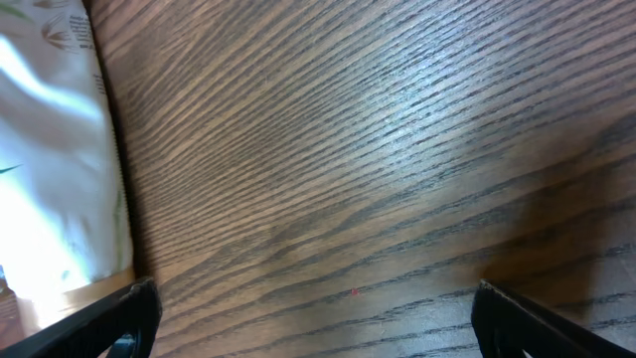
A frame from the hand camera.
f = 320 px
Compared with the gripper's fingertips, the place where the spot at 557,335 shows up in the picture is lower.
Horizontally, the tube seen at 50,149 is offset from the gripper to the left.
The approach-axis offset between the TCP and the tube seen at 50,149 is 6.8 centimeters.
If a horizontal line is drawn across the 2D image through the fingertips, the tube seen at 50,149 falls above it.
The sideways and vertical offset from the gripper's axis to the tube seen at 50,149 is 12.4 centimeters left and 2.1 centimeters up.
